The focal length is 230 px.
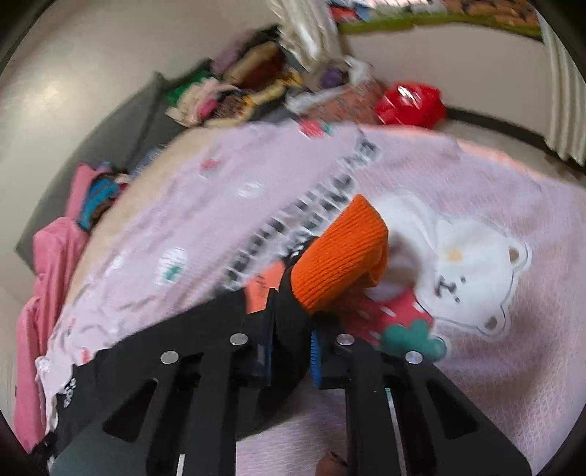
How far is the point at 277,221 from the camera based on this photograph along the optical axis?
209 millimetres

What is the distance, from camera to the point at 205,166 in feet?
1.480

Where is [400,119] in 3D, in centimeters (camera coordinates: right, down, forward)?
(56.1, -61.8, 93.4)

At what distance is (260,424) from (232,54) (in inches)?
71.87

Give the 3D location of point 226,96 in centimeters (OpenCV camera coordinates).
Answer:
(-41.8, -93.2, 119.4)

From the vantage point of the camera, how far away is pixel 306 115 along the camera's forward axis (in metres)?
1.140

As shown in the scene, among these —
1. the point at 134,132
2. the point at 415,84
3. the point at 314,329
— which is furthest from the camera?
the point at 134,132

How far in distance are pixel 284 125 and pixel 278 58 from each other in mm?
1419

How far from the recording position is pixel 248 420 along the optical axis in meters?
0.096

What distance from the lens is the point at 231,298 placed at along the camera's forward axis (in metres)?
0.178

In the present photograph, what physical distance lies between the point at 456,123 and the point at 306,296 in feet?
4.651

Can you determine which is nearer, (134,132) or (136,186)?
(136,186)

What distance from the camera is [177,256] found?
27.2 centimetres

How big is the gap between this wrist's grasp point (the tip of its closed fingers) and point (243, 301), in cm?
5.9

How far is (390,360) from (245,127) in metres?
0.523

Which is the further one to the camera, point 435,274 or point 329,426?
point 435,274

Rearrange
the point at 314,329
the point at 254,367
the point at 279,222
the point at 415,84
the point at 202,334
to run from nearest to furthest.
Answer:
the point at 254,367 < the point at 314,329 < the point at 202,334 < the point at 279,222 < the point at 415,84

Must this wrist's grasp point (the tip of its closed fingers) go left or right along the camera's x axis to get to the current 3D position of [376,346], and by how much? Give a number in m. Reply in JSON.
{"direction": "right", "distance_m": 0.048}

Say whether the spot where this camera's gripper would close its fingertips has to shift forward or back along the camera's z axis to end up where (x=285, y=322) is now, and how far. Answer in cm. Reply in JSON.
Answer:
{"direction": "back", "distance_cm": 3.7}

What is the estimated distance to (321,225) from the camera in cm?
18.7

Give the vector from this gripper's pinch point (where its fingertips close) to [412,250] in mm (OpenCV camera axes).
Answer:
(80, -30, 6)

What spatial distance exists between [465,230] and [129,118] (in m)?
2.089

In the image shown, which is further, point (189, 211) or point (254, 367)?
point (189, 211)

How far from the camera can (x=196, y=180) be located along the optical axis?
1.378ft

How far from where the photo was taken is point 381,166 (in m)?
0.183

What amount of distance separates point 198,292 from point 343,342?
0.167 meters

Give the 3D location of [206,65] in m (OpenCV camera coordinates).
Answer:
(-0.596, -1.221, 1.133)
